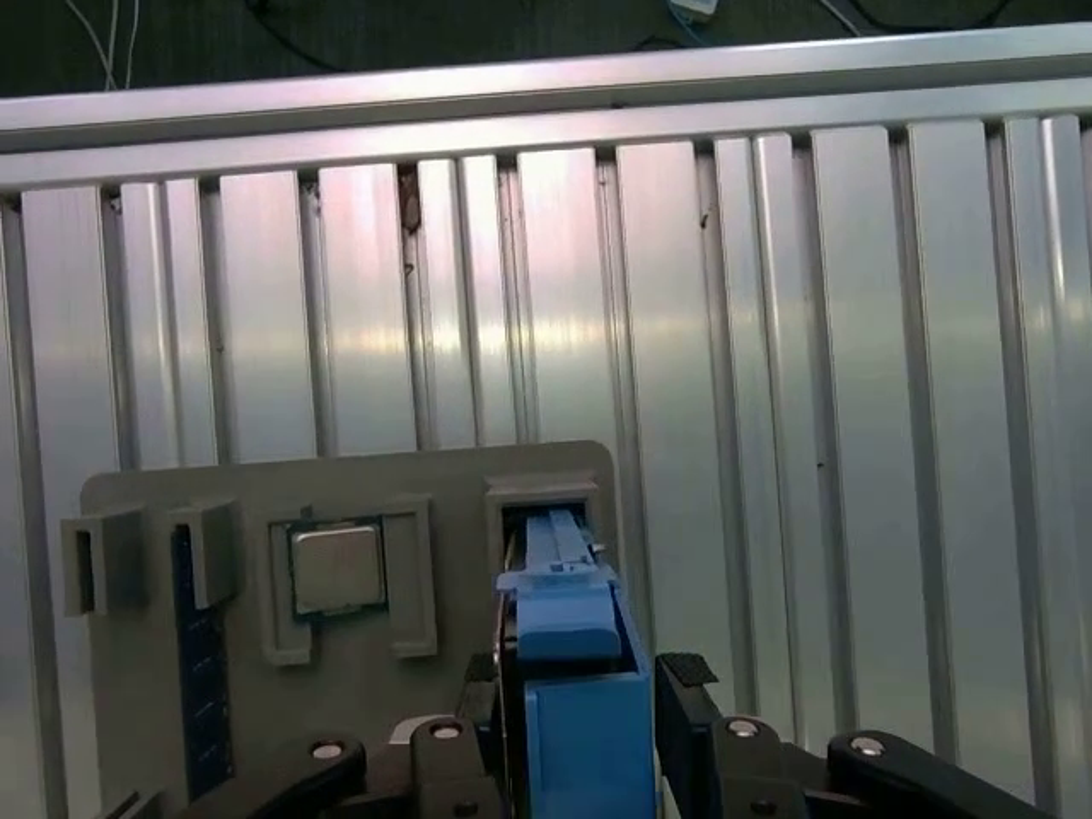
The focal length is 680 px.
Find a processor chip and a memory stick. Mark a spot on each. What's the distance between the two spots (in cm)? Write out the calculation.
Processor chip: pixel (336, 569), depth ≈ 25.1 cm
Memory stick: pixel (197, 666), depth ≈ 24.1 cm
Gap across the image ≈ 5.8 cm
Depth gap = 25.1 - 24.1 = 1.0 cm
Distance = √(gap across the image² + depth gap²) = √(5.8² + 1.0²) = 5.9 cm
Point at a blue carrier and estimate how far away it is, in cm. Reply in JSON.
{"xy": [572, 666], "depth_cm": 11.7}
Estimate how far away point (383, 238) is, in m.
0.270
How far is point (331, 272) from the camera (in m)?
0.270
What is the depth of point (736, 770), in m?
0.097
